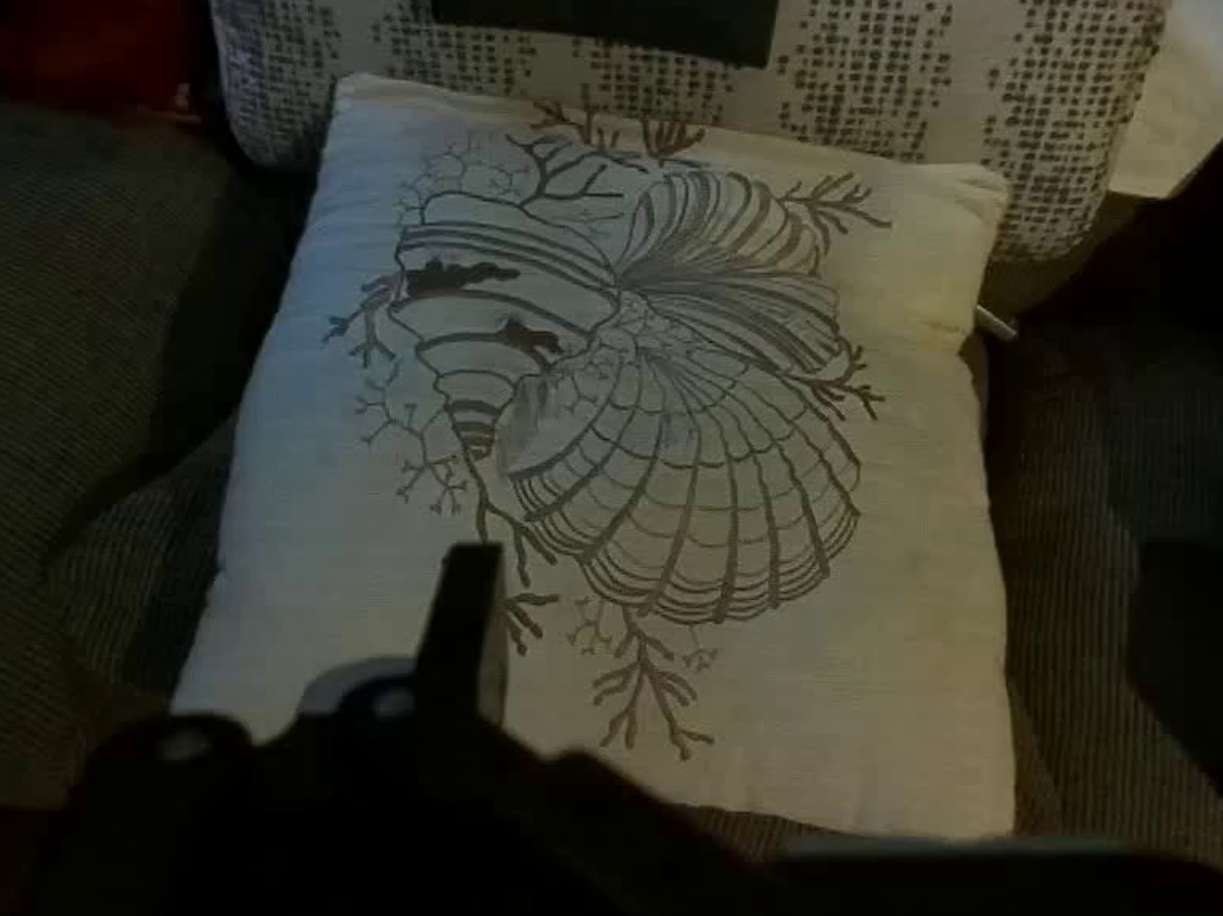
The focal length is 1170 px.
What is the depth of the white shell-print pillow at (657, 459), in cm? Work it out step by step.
Physical span ≈ 39.1 cm
Endpoints: (247, 397), (985, 510)
Span in the image = √((985 - 247)² + (510 - 397)²) = 747 px
Depth = focal length · physical span / span in the image = 1170 · 39.1 / 747 = 61.2 cm
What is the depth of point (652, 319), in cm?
63.1
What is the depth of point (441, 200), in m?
0.676
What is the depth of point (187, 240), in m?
0.777
